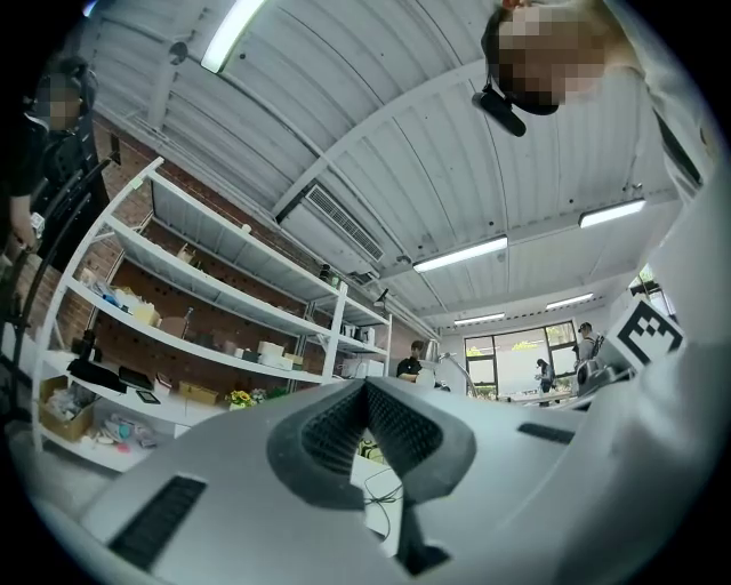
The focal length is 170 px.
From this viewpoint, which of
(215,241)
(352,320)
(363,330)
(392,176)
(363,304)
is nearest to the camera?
(215,241)

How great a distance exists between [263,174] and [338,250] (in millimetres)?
1418

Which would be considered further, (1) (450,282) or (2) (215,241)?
(1) (450,282)

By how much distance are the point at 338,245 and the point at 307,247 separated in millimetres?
470

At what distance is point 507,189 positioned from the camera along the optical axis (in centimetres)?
156.6

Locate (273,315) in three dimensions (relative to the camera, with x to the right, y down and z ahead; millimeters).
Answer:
(-752, 180, 1278)

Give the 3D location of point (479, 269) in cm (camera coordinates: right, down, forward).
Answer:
(216.4, -47.4, 299.7)

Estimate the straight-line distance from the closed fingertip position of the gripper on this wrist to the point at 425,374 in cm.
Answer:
38.1

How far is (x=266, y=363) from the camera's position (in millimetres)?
1135

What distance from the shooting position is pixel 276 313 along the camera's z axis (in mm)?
1263

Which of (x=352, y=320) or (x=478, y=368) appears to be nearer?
(x=352, y=320)

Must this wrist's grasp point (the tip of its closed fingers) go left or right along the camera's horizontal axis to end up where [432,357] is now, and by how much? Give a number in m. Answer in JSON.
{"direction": "right", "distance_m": 0.162}

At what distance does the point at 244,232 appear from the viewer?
1.140 meters

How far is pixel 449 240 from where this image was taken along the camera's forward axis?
97.08 inches

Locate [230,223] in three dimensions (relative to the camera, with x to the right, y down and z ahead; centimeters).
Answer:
(-103.4, -52.9, 104.7)

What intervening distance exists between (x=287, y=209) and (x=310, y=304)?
50.01 inches

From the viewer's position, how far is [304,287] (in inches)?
74.49

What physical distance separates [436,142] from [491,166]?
2.253ft

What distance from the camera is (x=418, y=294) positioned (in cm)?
409.7

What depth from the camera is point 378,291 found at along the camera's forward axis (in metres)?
3.294

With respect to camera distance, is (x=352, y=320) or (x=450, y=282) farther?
(x=450, y=282)

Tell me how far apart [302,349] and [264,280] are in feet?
3.110

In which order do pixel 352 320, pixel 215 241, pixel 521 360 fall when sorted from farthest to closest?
pixel 521 360 → pixel 352 320 → pixel 215 241

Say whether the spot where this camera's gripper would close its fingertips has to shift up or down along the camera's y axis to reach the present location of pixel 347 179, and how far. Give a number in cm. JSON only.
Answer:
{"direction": "up", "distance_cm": 124.2}

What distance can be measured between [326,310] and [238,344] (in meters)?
1.273

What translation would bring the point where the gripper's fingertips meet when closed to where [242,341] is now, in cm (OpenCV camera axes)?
(-131.2, 44.5, 143.4)

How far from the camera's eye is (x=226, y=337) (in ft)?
4.666
